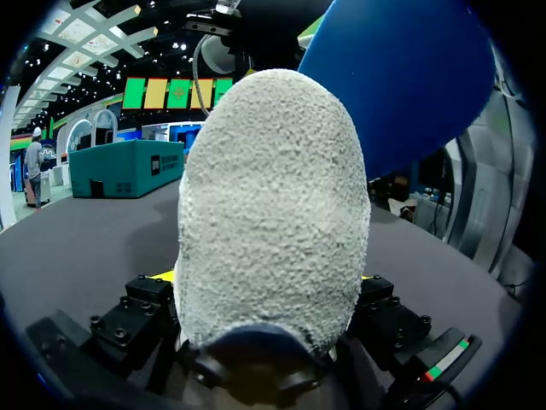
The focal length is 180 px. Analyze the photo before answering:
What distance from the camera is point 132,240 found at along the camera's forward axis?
183 millimetres

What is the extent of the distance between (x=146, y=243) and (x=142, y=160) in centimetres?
28.3

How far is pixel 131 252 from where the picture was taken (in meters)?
0.159

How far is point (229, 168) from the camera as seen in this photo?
0.053 m

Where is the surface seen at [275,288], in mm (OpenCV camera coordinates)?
(3, 24, 47)

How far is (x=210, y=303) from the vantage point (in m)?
0.048

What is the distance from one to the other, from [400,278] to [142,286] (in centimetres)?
21.4

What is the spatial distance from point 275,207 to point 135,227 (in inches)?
10.29

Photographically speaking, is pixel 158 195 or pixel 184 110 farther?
pixel 184 110

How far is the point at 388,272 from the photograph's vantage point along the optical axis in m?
0.150

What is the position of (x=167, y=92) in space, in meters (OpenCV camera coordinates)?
(-2.881, -3.246, 3.990)

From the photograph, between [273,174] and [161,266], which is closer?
[273,174]

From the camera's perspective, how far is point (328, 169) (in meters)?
0.053

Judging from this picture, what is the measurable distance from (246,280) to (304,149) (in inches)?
1.65

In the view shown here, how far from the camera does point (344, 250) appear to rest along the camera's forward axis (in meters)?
0.051

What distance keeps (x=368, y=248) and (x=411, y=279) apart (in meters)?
0.078

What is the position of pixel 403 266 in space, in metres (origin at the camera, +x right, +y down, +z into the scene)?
(0.162, 0.074, 0.158)

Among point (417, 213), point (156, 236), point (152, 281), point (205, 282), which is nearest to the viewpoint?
point (205, 282)

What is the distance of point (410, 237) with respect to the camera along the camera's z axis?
0.231m

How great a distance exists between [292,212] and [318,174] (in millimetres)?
14

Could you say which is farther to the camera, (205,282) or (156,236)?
(156,236)

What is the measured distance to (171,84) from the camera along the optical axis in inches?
155.64

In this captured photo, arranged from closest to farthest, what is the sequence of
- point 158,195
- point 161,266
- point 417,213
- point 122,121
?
point 161,266
point 158,195
point 417,213
point 122,121
